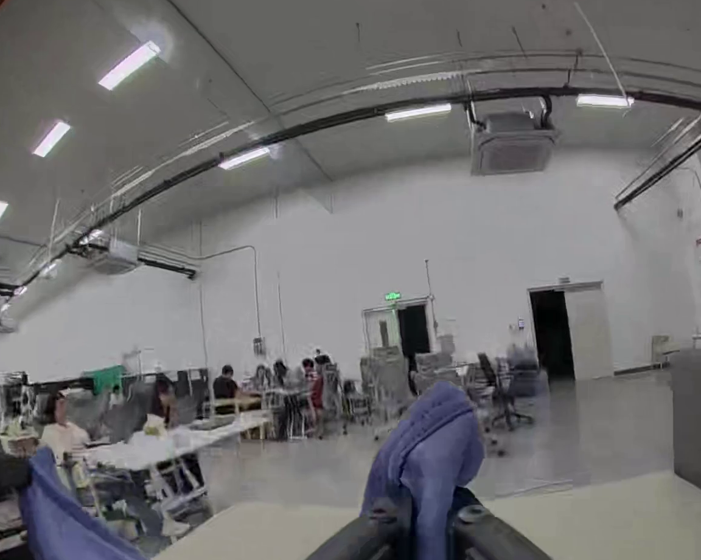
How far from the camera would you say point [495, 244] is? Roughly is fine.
Roughly 6.3m.
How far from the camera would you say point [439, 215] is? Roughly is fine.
Roughly 6.7m.
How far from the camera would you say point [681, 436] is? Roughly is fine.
Roughly 0.7m.
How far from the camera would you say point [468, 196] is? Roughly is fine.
Roughly 6.6m.
